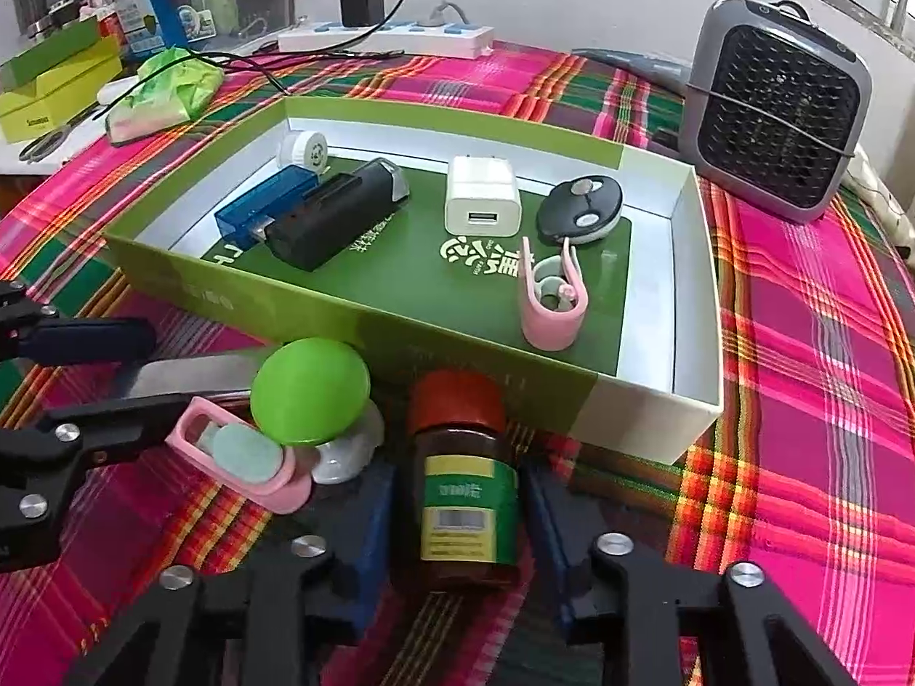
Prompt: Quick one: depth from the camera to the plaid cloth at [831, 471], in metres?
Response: 0.124

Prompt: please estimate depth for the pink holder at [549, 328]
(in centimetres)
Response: 14.6

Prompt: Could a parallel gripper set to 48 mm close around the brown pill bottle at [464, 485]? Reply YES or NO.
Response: YES

